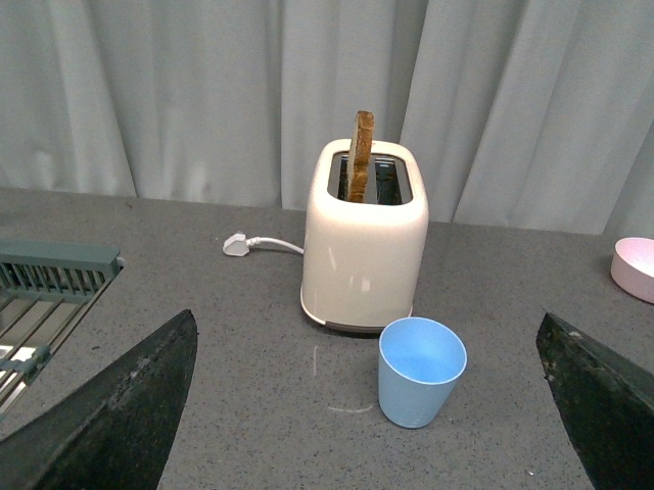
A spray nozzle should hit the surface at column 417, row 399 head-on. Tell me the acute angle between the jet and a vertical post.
approx. 83 deg
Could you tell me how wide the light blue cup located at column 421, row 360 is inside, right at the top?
approx. 75 millimeters
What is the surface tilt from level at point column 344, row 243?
approx. 87 deg
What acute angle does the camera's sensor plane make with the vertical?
approx. 33 deg
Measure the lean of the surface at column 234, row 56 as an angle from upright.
approx. 1 deg
